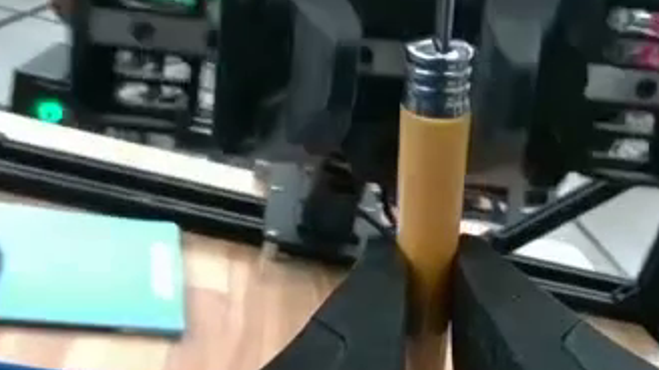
[request] what depth is pixel x=23, y=177 at
[reply] That's 593 mm.
[request] distance from camera to pixel x=591, y=196?
[reply] Depth: 629 mm.
[request] Can you tell how far pixel x=573, y=324 is from the camera?
[reply] The depth is 73 mm.
[request] Distance, pixel x=573, y=324 to pixel x=13, y=260?
[reply] About 498 mm apart.
[request] Which one is more distant from the lens: pixel x=13, y=260 or pixel x=9, y=49?
[reply] Pixel x=9, y=49 is further away.
